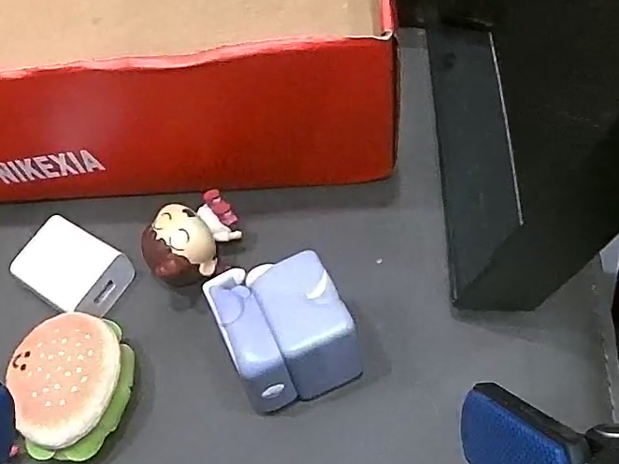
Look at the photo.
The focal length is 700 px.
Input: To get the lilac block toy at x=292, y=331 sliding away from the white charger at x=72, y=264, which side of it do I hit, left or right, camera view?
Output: Left
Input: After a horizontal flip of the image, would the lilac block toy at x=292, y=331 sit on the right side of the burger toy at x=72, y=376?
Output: No
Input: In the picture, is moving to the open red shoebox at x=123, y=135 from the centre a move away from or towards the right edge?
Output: Away from
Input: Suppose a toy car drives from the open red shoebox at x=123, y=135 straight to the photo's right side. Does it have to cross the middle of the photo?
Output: Yes
